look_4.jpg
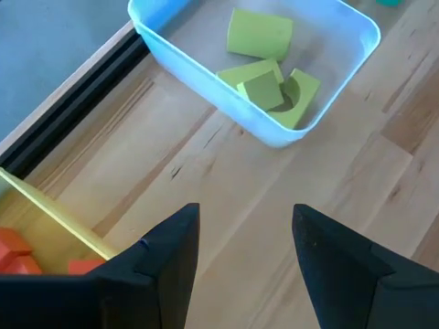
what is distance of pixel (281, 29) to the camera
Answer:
28.1 cm
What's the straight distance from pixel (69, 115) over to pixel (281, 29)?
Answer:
21.6 cm
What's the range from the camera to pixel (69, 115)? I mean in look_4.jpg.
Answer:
27.8 cm
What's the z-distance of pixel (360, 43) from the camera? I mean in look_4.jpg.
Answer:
26.7 cm
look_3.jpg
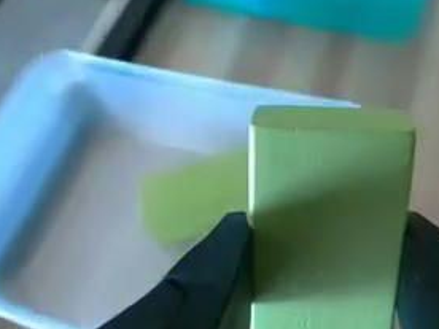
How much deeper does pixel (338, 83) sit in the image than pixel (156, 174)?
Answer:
4.1 cm
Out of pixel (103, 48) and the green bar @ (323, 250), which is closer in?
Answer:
the green bar @ (323, 250)
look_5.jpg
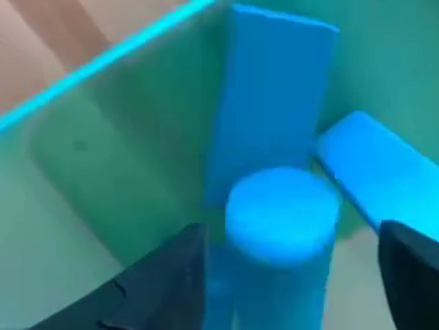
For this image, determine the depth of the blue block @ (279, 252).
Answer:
11.2 cm
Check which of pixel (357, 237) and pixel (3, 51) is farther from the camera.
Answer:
pixel (357, 237)
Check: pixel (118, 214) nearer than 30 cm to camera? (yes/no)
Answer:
yes
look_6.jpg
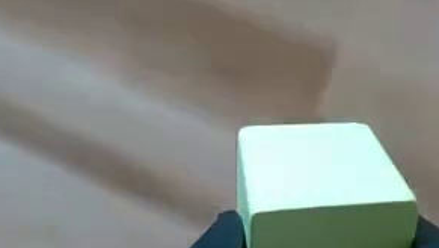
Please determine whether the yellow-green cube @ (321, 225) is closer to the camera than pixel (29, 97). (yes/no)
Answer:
yes
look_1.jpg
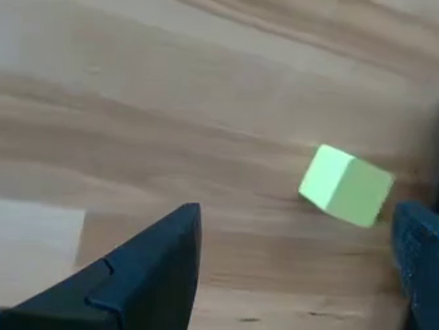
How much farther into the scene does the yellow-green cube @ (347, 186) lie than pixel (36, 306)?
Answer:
14.1 cm
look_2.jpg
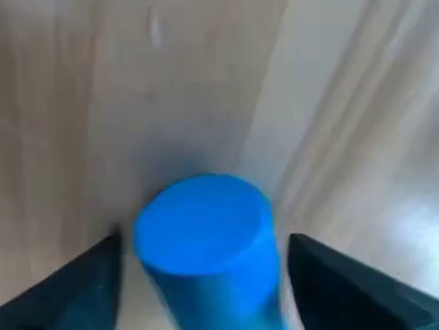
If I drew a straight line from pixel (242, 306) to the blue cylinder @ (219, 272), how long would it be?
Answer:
1.3 cm
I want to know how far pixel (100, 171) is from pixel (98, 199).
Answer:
0.9 cm
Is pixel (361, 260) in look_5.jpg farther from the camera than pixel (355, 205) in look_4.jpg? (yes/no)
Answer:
no
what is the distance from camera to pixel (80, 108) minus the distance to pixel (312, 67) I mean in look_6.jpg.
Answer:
2.9 cm
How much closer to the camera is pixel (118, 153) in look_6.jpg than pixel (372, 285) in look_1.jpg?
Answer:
4.9 cm
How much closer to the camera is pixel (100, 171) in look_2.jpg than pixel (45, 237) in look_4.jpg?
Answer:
16.8 cm
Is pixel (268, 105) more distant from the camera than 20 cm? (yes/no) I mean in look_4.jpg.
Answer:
yes
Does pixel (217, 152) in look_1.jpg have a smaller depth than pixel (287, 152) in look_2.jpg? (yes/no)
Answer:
no
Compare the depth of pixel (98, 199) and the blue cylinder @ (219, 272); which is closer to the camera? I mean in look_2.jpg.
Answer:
the blue cylinder @ (219, 272)
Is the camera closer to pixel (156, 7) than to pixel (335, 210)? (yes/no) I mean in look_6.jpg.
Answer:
no
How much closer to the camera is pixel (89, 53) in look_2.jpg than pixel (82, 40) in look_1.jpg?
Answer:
10.7 cm
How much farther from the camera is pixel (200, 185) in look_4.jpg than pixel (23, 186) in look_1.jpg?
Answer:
8.0 cm
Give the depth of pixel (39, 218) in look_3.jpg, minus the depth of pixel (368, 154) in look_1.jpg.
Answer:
6.1 cm
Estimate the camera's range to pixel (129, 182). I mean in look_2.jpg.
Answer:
9.9 cm
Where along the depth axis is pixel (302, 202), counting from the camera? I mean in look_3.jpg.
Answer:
9.2 cm
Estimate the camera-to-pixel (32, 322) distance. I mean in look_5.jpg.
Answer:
19.6 cm
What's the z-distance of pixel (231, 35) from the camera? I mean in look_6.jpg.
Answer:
20.0 cm
